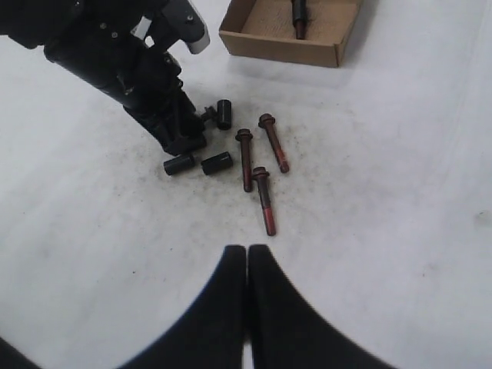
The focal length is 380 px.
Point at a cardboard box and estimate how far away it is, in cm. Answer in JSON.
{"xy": [257, 28], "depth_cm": 51.2}
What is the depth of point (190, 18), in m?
0.330
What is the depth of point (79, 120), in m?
0.536
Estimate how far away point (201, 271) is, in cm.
39.2
